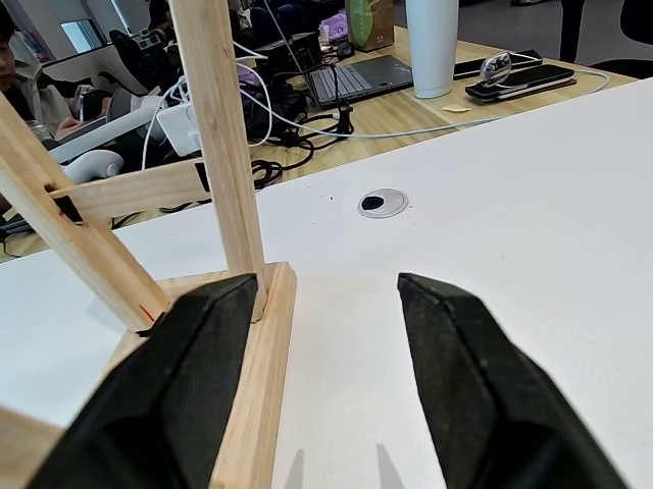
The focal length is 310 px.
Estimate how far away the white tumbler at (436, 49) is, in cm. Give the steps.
True size ≈ 7.7 cm
Endpoints: (410, 49), (455, 49)
Apparent size = 455 − 410 = 45 px
Depth = focal length × true size ÷ apparent size = 310 × 7.7 ÷ 45 = 53.0 cm
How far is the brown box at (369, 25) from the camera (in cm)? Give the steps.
True size ≈ 15.6 cm
Endpoints: (348, 25), (393, 25)
Apparent size = 393 − 348 = 45 px
Depth = focal length × true size ÷ apparent size = 310 × 15.6 ÷ 45 = 107.5 cm
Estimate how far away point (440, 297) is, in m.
0.073
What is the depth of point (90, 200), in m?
0.203
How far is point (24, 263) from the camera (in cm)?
44.1
